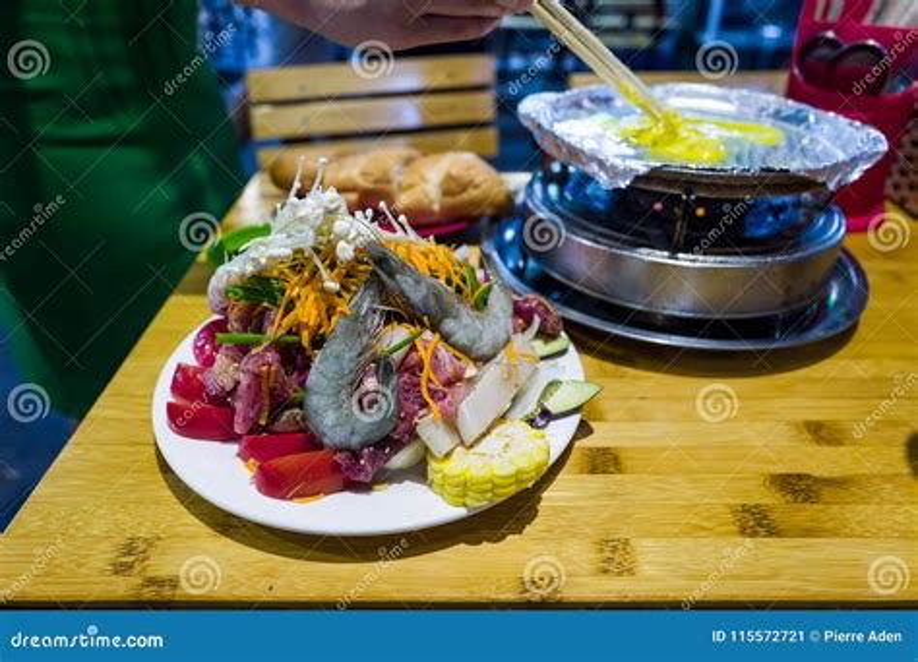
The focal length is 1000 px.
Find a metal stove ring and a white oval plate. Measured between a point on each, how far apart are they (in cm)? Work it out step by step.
Metal stove ring: pixel (686, 271), depth ~ 68.1 cm
White oval plate: pixel (336, 508), depth ~ 55.6 cm
Offset in the image plane ~ 26.3 cm
Depth offset = 68.1 - 55.6 = 12.5 cm
Straight-line distance = sqrt(offset in the image plane**2 + depth offset**2) = sqrt(26.3**2 + 12.5**2) = 29.1 cm
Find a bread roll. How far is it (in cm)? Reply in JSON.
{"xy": [407, 182], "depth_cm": 86.8}
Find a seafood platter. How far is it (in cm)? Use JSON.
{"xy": [363, 378], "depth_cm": 57.9}
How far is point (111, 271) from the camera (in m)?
0.86
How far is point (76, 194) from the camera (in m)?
0.82
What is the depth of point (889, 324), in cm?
75.4
